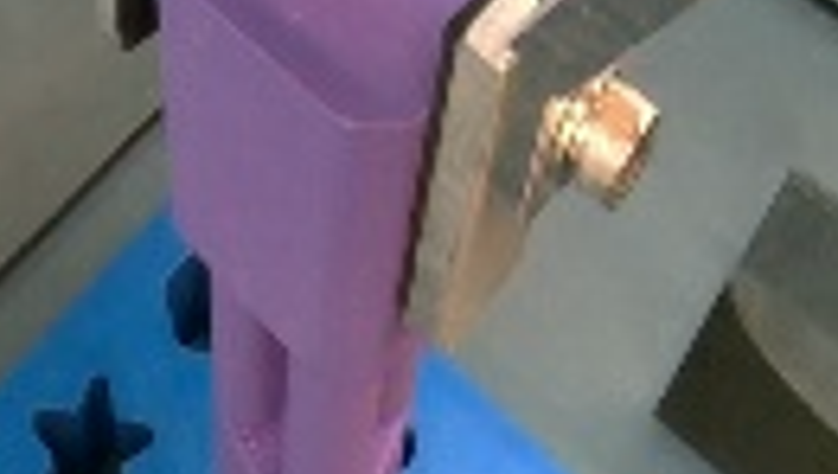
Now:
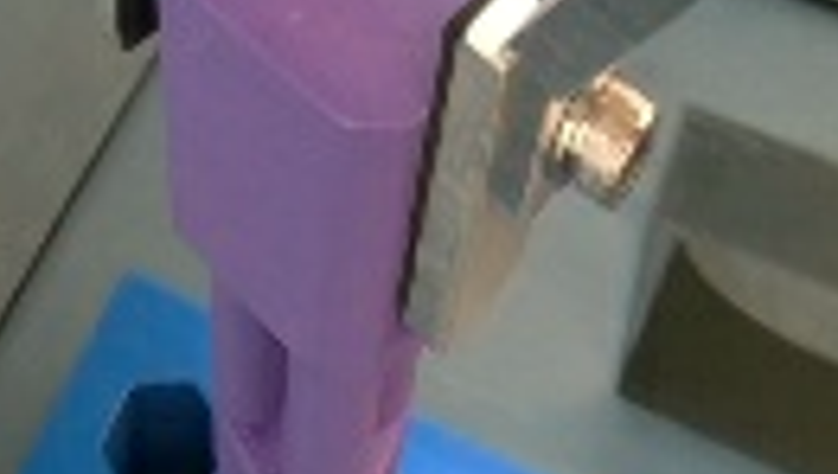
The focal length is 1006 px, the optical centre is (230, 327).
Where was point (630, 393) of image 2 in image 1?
[668, 420]
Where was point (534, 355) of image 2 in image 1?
[585, 350]
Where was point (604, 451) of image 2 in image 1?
[627, 459]
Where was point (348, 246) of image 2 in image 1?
moved
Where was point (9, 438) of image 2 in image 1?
[101, 255]
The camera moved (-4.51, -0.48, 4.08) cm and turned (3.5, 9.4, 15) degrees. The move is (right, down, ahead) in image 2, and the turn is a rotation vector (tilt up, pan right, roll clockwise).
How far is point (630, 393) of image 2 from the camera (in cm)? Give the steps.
Match in image 1: (668, 420)
Lens distortion: small, but non-square pixels can throw off triangulation
Estimated depth ≈ 41.3 cm
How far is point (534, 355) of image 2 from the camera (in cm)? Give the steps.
Match in image 1: (585, 350)
Lens distortion: small
Without the rotation = (585, 350) rotated by (-3.5, -9.4, -15) degrees = (412, 341)
Parallax in x = 412 - 534 = -122 px
Pixels from centre = 412 - 230 = 182 px
Depth = (focal length · move right - pixels from centre · move ahead) / parallax = (1006 · (-4.51) - 182 · 4.08) / (-122) = (-4537.06 - 742.56) / (-122) = -5279.62 / (-122) = 43.3 cm
